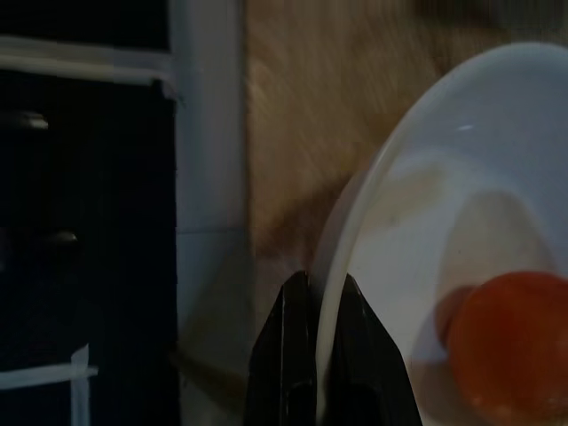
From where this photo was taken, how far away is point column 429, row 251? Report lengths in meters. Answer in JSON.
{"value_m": 0.136}
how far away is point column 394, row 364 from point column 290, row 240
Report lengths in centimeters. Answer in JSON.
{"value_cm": 7.9}
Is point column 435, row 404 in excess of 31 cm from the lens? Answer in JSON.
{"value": false}
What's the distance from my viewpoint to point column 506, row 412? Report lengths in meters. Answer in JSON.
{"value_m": 0.115}
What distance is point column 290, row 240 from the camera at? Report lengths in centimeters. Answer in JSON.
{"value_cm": 14.4}
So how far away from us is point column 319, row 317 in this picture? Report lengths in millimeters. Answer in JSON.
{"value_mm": 78}
